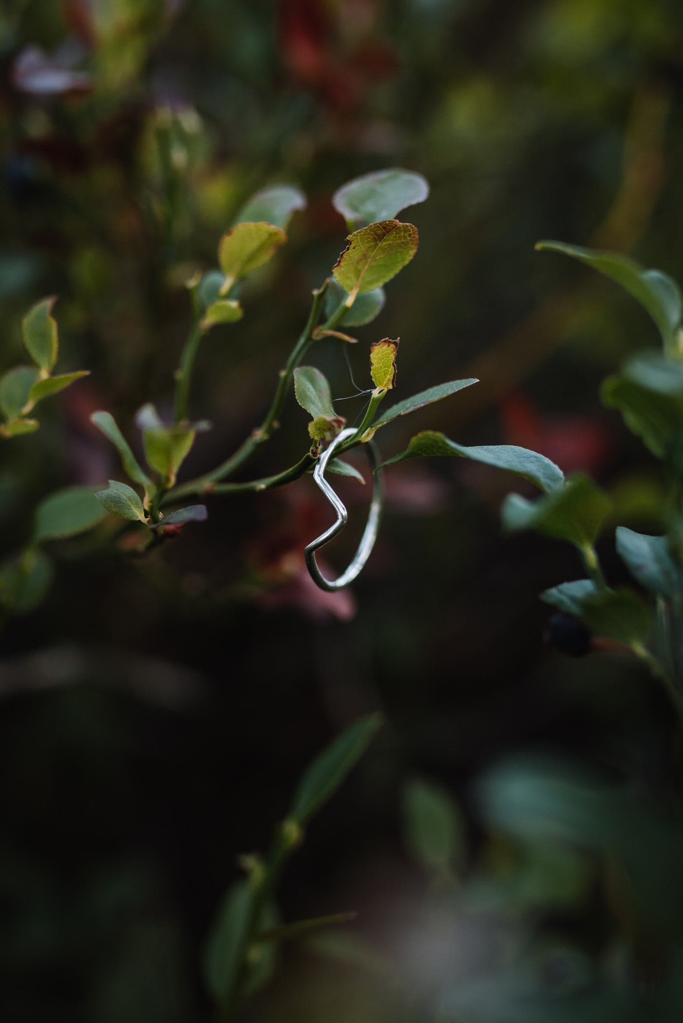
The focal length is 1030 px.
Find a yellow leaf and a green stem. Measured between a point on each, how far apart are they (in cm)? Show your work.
Yellow leaf: at (247, 250), depth: about 14.3 cm
Green stem: at (286, 473), depth: about 12.9 cm
Offset across the image: about 3.2 cm
Depth offset = 14.3 - 12.9 = 1.4 cm
Total distance = sqrt(offset across the image^2 + depth offset^2) = sqrt(3.2^2 + 1.4^2) = 3.5 cm
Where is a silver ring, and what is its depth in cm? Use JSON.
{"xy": [345, 516], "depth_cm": 12.1}
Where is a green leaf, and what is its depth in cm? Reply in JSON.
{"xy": [488, 456], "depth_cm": 11.9}
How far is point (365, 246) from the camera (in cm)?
12.9
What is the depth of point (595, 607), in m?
0.122
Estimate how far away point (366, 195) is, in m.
0.143
